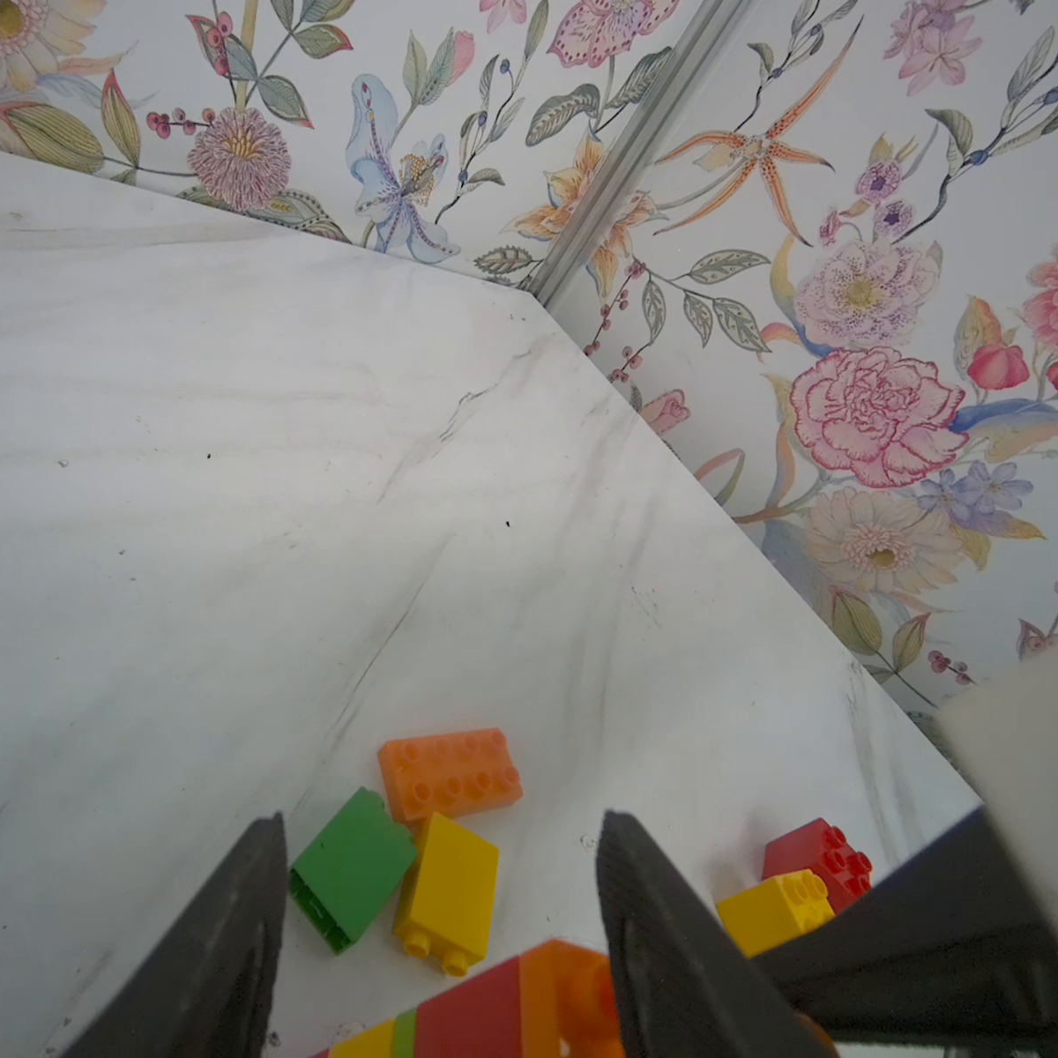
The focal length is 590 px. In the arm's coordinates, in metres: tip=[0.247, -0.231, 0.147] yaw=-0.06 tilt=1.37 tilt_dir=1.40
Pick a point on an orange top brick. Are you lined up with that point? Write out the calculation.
Orange top brick: at (445, 773)
Spot straight below the gripper: (214, 1041)
Gap right in the image ~ 0.070 m
Gap up in the image ~ 0.088 m
Image right, in the arm's axes = (cos(yaw), sin(yaw)) = (cos(-0.06), sin(-0.06)) = (0.998, -0.060)
Image up, in the arm's axes = (-sin(yaw), cos(yaw)) = (0.060, 0.998)
Move = gap right * image right + gap up * image up = 0.070 * (0.998, -0.060) + 0.088 * (0.060, 0.998) = (0.075, 0.084) m
Goal = tip + move = (0.247, -0.231) + (0.075, 0.084) = (0.322, -0.147) m
Length of the move = sqrt(0.075**2 + 0.084**2) = 0.113 m
Lined up (within 0.02 m)? 0.113 >= 0.02, so no
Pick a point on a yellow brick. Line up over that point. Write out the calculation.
Yellow brick: at (445, 909)
Spot straight below the gripper: (214, 1041)
Gap right in the image ~ 0.068 m
Gap up in the image ~ 0.038 m
Image right, in the arm's axes = (cos(yaw), sin(yaw)) = (cos(-0.06), sin(-0.06)) = (0.998, -0.060)
Image up, in the arm's axes = (-sin(yaw), cos(yaw)) = (0.060, 0.998)
Move = gap right * image right + gap up * image up = 0.068 * (0.998, -0.060) + 0.038 * (0.060, 0.998) = (0.070, 0.034) m
Goal = tip + move = (0.247, -0.231) + (0.070, 0.034) = (0.317, -0.197) m
Length of the move = sqrt(0.070**2 + 0.034**2) = 0.078 m
Lined up to begin with (within 0.02 m)? 0.078 >= 0.02, so no
